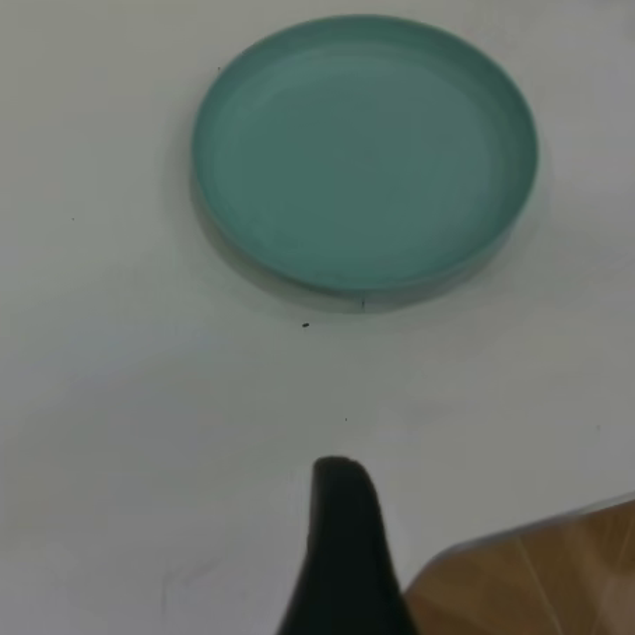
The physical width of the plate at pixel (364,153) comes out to 19.9 centimeters.
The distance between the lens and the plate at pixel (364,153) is 52.2 centimeters.
